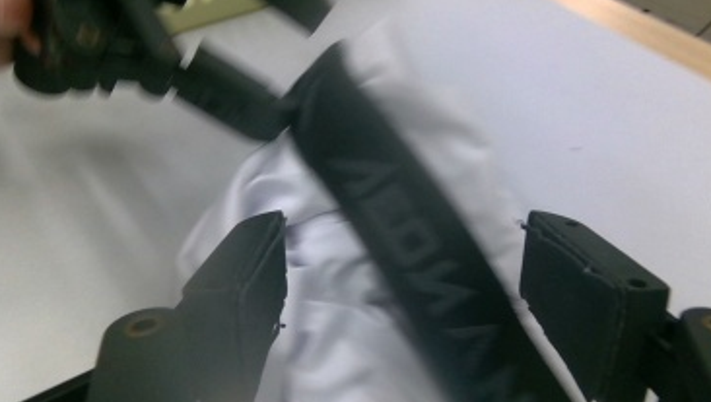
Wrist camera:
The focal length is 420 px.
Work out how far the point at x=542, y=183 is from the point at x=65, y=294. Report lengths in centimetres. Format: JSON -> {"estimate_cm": 24.7}
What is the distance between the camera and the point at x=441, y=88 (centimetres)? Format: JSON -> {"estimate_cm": 28.9}
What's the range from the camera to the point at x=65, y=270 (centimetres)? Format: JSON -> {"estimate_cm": 19.8}
